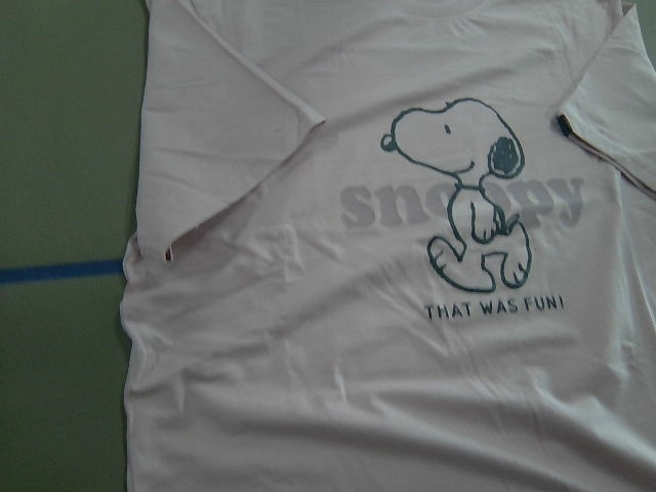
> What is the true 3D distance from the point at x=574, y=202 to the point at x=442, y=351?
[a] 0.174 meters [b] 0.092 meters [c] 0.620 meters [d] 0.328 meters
[a]
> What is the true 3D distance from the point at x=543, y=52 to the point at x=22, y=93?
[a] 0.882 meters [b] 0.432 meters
[b]
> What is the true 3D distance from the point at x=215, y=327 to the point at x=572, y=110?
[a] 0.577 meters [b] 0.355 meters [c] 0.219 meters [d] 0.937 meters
[b]
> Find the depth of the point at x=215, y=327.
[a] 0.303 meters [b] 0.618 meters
[a]
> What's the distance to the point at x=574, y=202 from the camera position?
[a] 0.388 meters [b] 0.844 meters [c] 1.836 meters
[a]
